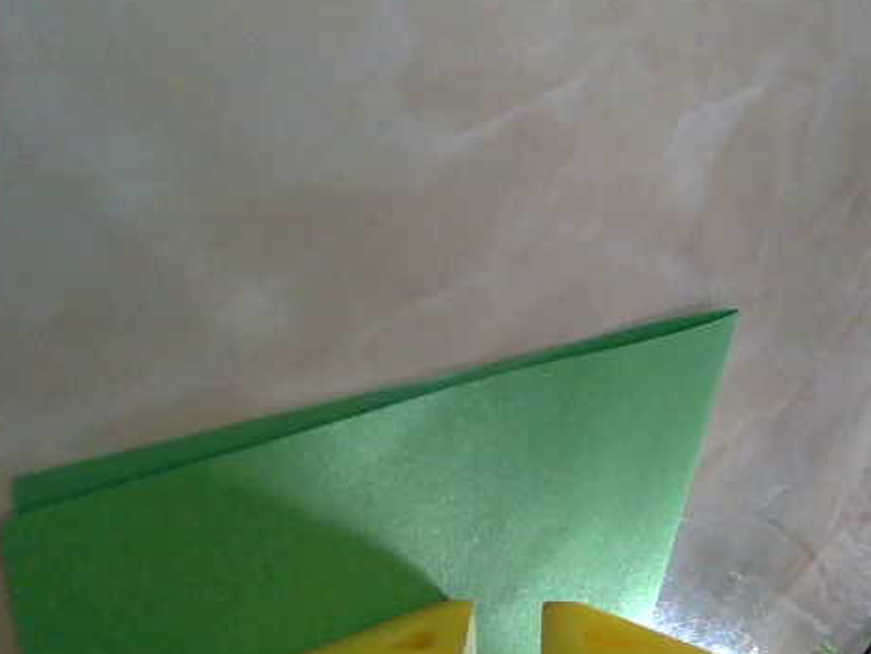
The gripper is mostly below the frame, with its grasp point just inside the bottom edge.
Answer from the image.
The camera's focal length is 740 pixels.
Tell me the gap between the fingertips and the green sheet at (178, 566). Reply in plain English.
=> Straight-line range from the fingertips to the green sheet at (178, 566): 4.7cm.
